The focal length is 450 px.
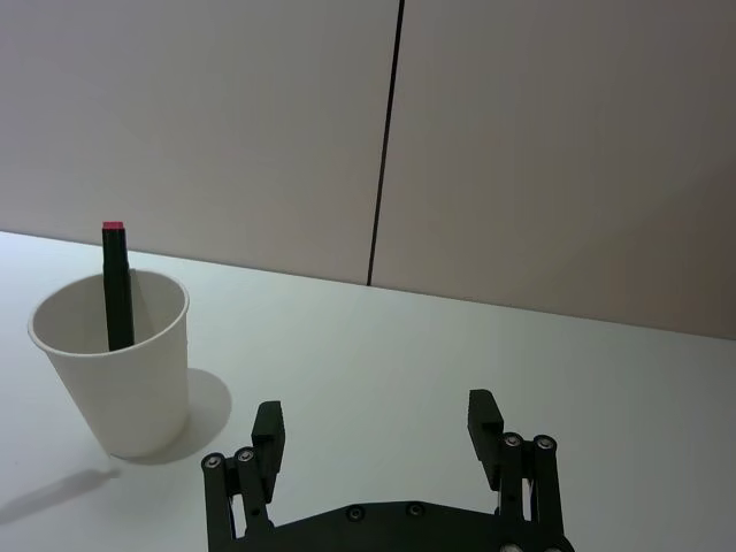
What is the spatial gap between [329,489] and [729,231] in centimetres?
43.2

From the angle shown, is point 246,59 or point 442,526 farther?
point 246,59

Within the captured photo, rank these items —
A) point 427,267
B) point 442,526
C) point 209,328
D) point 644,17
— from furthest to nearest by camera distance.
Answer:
point 427,267 → point 209,328 → point 644,17 → point 442,526

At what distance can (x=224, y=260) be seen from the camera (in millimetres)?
536

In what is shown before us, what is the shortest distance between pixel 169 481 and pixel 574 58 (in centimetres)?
44.7

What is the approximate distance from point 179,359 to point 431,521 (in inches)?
9.14

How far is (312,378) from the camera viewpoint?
40.6 cm

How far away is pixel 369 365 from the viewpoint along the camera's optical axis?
0.427 meters

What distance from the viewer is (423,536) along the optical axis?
0.362ft

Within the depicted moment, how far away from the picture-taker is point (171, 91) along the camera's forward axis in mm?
431

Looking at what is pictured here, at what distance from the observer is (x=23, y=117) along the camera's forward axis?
0.465 metres

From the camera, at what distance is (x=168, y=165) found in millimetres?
475

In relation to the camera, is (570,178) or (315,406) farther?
(570,178)

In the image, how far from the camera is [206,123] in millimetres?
444

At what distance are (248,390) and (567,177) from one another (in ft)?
1.138

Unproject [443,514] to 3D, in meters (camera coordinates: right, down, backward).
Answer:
(0.020, 0.062, -0.117)

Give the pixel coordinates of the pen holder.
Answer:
(114, 362)

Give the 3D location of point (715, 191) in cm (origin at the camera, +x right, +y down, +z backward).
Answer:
(31.8, -7.7, -40.6)
